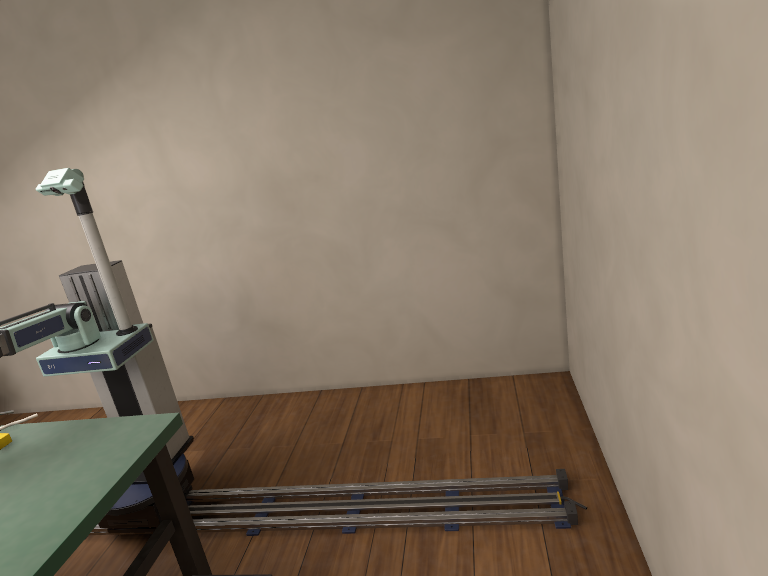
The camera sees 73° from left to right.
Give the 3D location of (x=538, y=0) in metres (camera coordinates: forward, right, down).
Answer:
(2.535, 0.759, -1.412)

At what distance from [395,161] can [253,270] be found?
3.689ft

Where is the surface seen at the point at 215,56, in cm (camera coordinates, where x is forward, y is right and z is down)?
(283.5, -92.5, -127.2)

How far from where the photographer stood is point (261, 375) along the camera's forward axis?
11.494 ft

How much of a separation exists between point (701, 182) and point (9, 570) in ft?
6.033

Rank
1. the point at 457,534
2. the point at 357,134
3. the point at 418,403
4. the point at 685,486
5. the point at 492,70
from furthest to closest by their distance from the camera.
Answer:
the point at 418,403, the point at 357,134, the point at 492,70, the point at 457,534, the point at 685,486

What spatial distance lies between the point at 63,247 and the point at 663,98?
11.488 feet

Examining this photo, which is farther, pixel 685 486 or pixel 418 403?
pixel 418 403

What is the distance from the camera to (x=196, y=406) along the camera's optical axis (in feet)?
11.658

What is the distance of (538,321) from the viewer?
3.101 meters

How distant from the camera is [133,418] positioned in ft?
6.215

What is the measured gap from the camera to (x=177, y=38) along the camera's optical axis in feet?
9.284

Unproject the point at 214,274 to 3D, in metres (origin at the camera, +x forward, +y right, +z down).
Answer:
(3.291, -1.081, -0.086)

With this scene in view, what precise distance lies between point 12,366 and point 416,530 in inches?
129.78

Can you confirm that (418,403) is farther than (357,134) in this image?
Yes

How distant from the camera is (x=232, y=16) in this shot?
2.753 m

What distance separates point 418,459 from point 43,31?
3.144 metres

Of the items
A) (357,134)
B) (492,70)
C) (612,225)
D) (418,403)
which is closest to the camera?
(612,225)

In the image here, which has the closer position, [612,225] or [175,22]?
[612,225]

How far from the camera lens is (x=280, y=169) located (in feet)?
9.843

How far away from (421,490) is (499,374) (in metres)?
1.103

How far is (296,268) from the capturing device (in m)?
3.199

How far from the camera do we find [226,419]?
3320 mm
